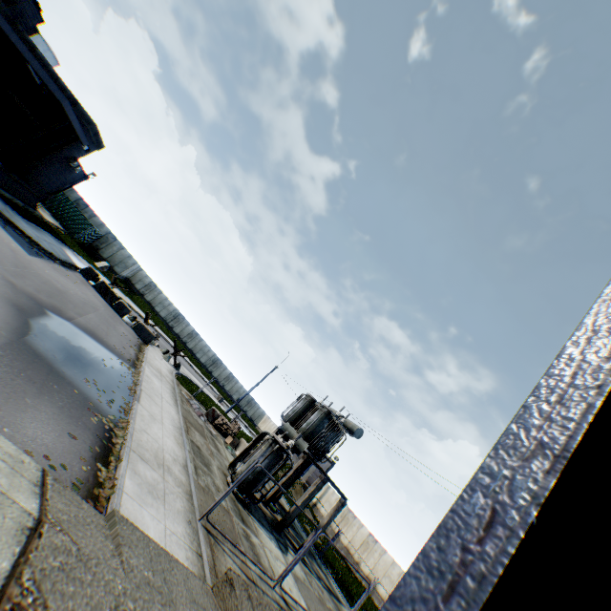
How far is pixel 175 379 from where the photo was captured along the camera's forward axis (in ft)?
73.8

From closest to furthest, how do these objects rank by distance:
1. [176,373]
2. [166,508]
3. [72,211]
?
[166,508]
[176,373]
[72,211]

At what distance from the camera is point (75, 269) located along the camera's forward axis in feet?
71.6

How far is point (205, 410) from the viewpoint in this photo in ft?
78.6

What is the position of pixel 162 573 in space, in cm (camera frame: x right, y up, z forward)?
(-245, -461, 525)

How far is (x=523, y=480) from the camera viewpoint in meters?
1.05

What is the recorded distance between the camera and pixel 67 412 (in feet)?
24.2

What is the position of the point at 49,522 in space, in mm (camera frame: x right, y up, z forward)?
(-3155, -2673, 3760)

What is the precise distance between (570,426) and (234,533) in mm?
12213

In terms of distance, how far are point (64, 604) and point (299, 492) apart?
1366 inches

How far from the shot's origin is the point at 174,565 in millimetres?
5984

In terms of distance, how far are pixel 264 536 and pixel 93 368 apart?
9877 mm

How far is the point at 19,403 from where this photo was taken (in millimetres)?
6133

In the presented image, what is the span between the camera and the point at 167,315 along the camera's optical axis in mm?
53906

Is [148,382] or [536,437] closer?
[536,437]

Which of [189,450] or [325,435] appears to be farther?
[325,435]

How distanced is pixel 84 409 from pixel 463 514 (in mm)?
9880

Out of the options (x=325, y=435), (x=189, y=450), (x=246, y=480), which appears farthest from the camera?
(x=325, y=435)

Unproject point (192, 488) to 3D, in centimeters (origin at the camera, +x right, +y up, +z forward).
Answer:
(-371, -600, 1003)

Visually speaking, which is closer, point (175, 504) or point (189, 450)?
point (175, 504)

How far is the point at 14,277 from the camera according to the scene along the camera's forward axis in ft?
35.5

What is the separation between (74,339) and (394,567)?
33150mm

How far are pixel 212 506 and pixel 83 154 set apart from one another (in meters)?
27.0
